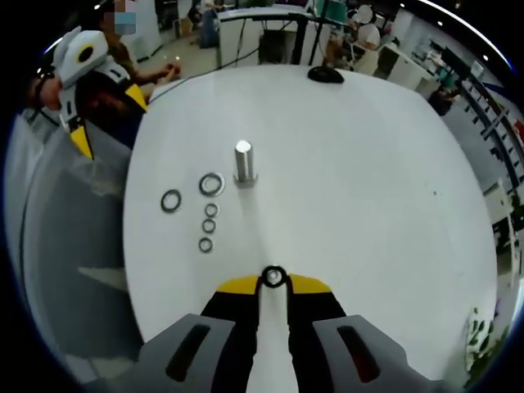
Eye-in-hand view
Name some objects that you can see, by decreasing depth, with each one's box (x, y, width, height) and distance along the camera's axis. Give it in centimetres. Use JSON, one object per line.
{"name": "black computer mouse", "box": [308, 66, 37, 18], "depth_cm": 35.2}
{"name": "silver metal bolt", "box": [234, 140, 23, 47], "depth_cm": 21.3}

